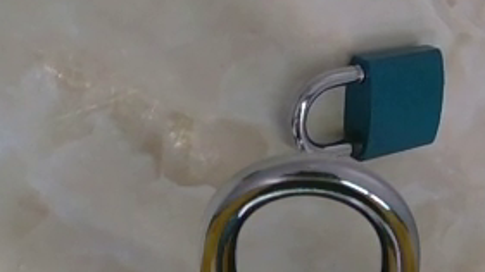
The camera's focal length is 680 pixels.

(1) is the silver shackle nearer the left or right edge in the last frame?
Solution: right
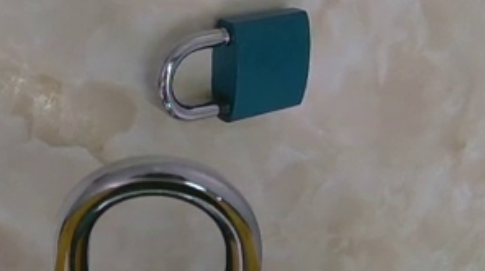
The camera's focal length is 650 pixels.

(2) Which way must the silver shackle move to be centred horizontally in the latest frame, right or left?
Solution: right
